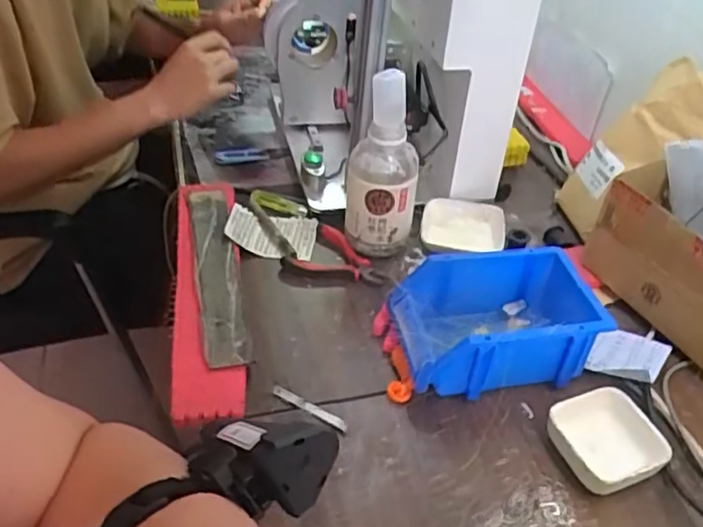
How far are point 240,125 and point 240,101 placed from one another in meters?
0.052

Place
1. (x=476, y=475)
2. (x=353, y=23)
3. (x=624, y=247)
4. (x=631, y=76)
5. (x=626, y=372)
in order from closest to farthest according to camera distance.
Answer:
1. (x=476, y=475)
2. (x=626, y=372)
3. (x=624, y=247)
4. (x=353, y=23)
5. (x=631, y=76)

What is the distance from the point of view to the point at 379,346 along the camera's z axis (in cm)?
64.4

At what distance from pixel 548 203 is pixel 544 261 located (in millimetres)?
248

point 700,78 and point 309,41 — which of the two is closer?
point 700,78

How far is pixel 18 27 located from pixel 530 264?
1.986 feet

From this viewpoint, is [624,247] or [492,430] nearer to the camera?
[492,430]

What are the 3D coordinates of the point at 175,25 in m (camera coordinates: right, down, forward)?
(-0.229, -0.310, 0.857)

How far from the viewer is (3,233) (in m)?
0.805

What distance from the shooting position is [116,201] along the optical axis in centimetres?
96.9

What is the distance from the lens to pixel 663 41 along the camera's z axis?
0.982 metres

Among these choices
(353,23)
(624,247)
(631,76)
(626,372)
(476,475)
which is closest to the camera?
(476,475)

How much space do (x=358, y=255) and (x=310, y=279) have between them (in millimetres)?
63

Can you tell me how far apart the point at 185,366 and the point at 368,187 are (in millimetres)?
267

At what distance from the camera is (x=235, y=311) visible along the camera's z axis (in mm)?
641

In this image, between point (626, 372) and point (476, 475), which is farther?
point (626, 372)

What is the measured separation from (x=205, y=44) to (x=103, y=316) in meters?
0.415

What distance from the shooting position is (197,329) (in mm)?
625

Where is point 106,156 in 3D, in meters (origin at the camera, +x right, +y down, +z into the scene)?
(-0.342, -0.150, 0.927)

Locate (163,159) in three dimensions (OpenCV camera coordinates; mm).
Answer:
(-293, -164, 1033)

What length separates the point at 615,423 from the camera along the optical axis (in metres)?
0.566

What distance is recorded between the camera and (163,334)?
99.9cm

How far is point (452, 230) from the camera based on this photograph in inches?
31.99
